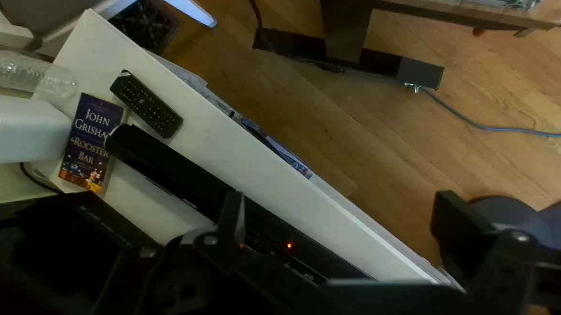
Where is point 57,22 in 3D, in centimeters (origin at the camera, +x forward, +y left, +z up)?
(92.7, 59.1, 35.8)

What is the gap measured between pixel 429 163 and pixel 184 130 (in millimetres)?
881

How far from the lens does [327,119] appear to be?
4.250 ft

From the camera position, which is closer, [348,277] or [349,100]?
[348,277]

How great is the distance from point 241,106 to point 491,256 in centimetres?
129.4

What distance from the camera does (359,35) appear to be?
0.809 metres

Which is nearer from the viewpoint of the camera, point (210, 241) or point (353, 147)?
point (210, 241)

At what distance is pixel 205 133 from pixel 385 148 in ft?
2.475

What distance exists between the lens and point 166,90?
732mm

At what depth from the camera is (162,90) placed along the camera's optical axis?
0.733 meters

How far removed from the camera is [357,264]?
680mm

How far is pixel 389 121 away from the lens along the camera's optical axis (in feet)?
4.114

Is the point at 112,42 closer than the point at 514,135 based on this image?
Yes

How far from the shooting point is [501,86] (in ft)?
3.887

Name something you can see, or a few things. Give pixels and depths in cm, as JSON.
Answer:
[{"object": "book", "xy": [89, 142], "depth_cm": 74.1}]

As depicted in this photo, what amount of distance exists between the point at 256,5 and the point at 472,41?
73.4 centimetres

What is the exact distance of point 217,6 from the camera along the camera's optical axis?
1.355m

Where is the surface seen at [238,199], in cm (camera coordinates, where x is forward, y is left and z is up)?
(15.1, 1.8, -1.8)
